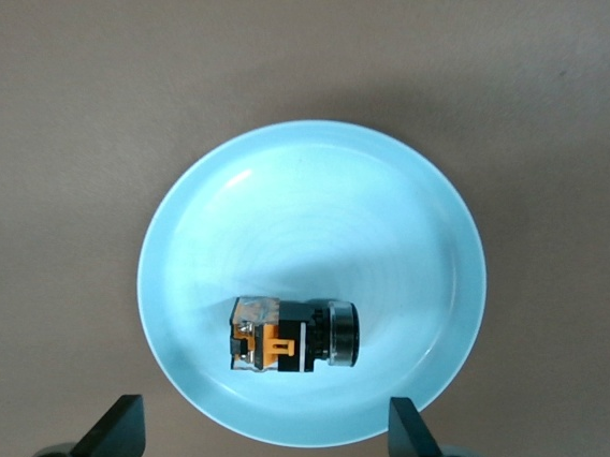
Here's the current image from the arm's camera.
Is the light blue plate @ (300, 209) within 4 cm of the gripper's line of approach?
no
3 cm forward along the gripper axis — would that still leave it short of the light blue plate?
yes
